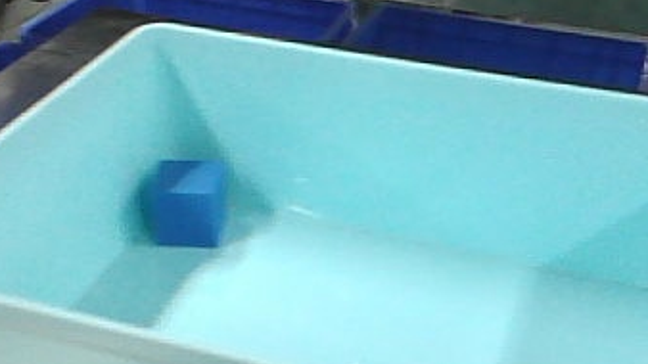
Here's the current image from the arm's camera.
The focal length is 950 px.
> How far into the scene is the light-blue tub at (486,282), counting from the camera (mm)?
~488 millimeters
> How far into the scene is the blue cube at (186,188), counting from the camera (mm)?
~490 millimeters
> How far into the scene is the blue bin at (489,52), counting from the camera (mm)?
~1106 millimeters
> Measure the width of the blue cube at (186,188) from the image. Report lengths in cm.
~4.2 centimeters
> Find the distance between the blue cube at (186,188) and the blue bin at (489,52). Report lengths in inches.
~28.0 inches
